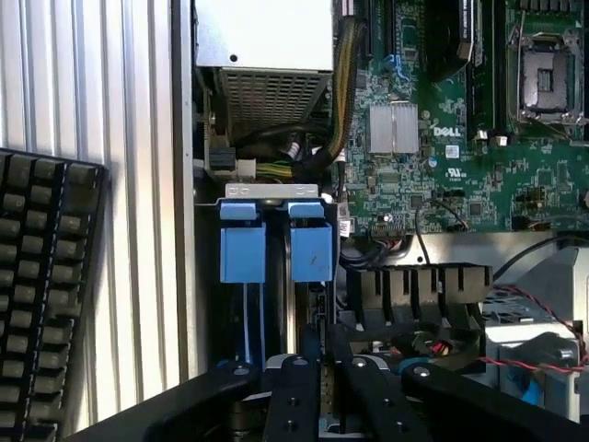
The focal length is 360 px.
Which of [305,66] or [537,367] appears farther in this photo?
[537,367]

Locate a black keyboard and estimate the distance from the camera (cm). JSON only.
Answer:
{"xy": [47, 303], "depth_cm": 28.3}

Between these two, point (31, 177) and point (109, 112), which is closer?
point (31, 177)

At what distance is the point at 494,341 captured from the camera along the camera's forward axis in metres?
0.26

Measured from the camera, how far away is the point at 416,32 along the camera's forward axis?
0.33m

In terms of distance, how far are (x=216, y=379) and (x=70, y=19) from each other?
35.2 cm

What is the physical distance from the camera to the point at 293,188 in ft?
0.58

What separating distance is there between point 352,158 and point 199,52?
18.8 centimetres

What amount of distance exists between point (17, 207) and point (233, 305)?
200 millimetres

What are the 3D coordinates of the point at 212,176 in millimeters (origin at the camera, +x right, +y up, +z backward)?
(-44, 26, -194)

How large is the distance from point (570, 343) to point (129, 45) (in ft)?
1.29

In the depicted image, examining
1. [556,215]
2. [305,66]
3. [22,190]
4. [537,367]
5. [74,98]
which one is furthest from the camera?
[556,215]

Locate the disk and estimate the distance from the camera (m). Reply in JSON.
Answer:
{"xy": [311, 253], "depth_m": 0.177}

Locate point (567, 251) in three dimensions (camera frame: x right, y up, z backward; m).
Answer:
(0.206, -0.020, -0.270)

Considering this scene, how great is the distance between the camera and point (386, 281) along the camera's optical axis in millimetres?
251

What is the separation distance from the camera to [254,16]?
16.2 cm

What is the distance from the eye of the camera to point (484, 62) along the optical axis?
0.31 meters

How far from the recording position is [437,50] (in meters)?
0.29

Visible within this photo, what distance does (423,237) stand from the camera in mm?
341
